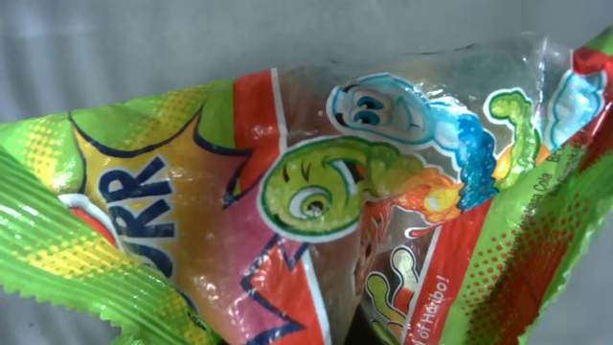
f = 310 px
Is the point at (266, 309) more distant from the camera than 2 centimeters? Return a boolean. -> True
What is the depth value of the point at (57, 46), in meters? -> Its depth is about 0.081 meters.
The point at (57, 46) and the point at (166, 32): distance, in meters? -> Straight line: 0.029 meters.
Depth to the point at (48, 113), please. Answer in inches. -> Maybe 3.4 inches.
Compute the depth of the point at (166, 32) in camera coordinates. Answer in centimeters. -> That's 8.1 centimeters.
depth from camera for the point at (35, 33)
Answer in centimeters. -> Approximately 7.9 centimeters.
